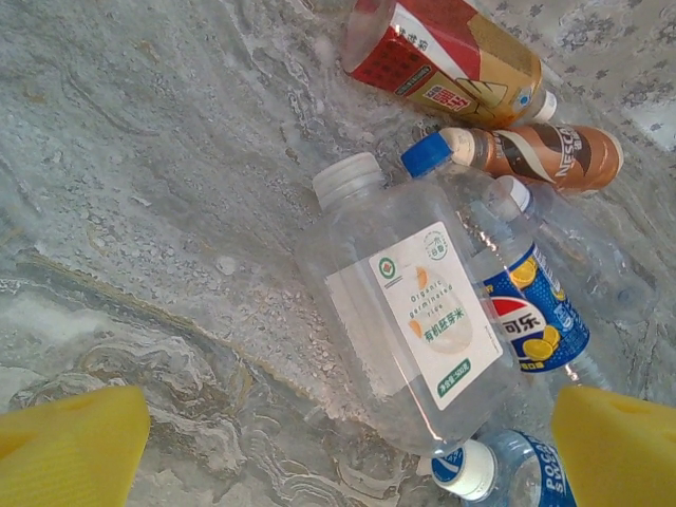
### camera frame (x right, y down, z forward): where is the white label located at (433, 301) relative to the fingertip point, in cm?
(4.8, -0.9, 13.4)

